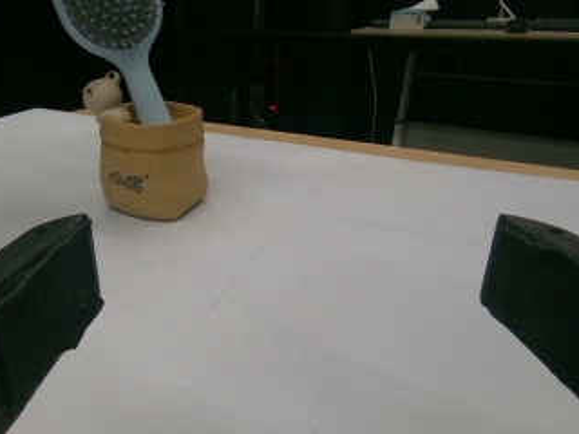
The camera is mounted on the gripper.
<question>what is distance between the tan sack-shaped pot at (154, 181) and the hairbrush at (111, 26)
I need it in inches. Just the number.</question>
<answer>4.3</answer>
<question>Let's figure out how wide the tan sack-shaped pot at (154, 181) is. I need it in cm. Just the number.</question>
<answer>8.0</answer>
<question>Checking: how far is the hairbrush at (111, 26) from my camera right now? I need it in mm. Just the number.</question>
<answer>266</answer>
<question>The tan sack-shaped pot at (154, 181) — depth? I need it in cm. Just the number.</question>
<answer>28.6</answer>
